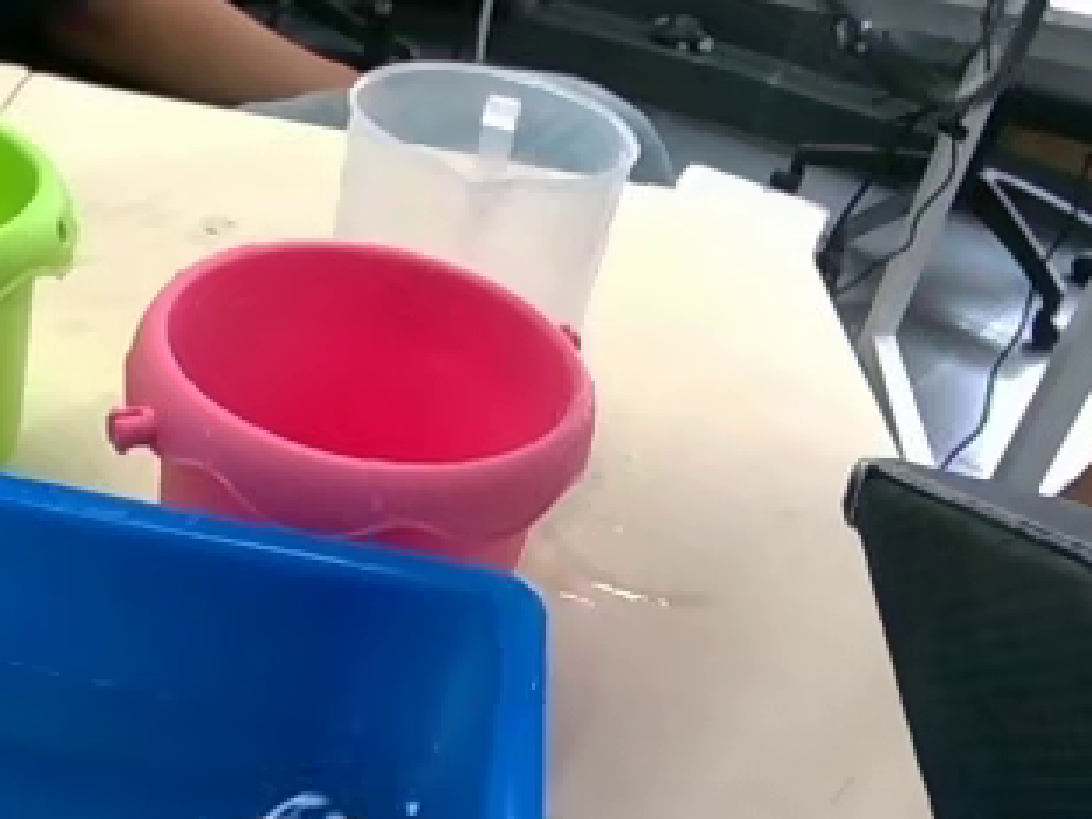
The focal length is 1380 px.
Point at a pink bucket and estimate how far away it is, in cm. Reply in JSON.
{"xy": [355, 390], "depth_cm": 37.7}
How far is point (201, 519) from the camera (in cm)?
27.9
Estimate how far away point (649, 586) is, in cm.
40.4
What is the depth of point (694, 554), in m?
0.419
